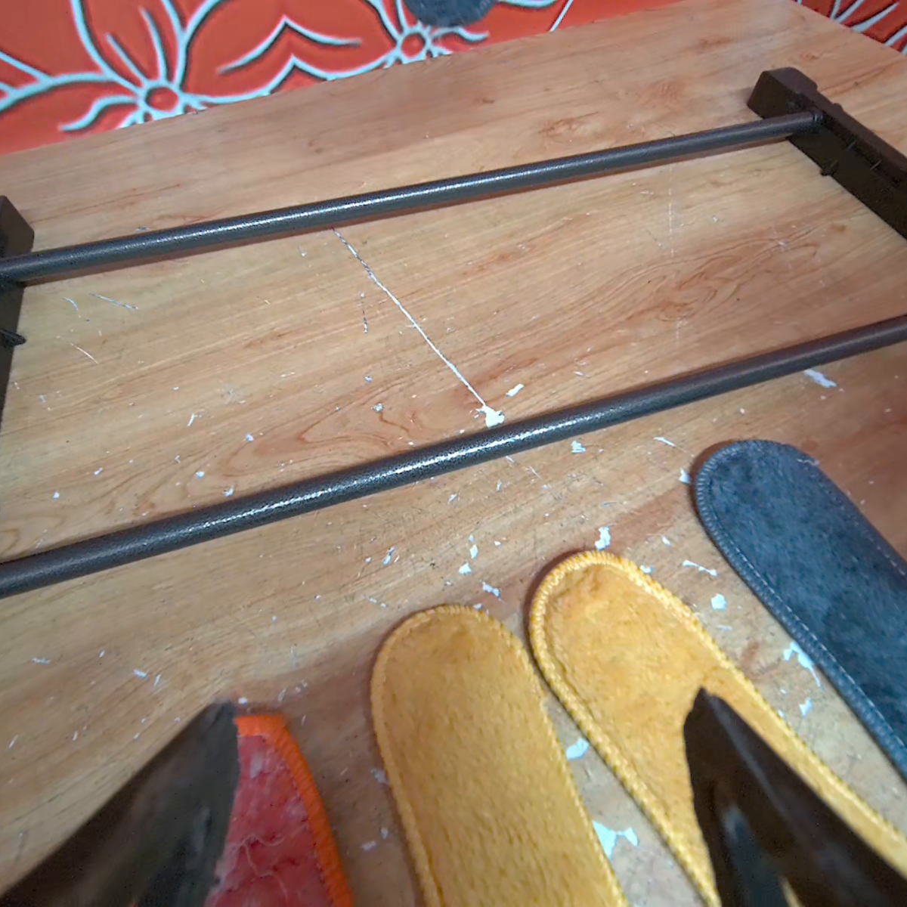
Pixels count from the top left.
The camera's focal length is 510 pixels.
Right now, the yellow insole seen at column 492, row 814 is 98 mm from the gripper tips.
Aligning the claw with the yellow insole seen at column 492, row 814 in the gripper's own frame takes 16 mm right and 90 mm down.
